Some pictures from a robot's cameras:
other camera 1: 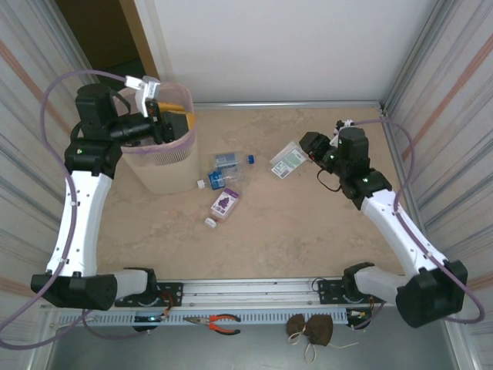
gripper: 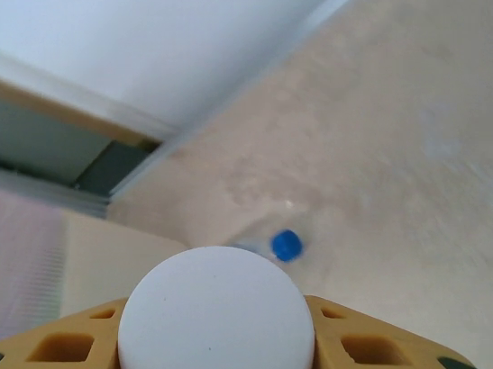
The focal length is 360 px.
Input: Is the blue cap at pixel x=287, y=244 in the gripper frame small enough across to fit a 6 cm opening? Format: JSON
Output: {"value": true}
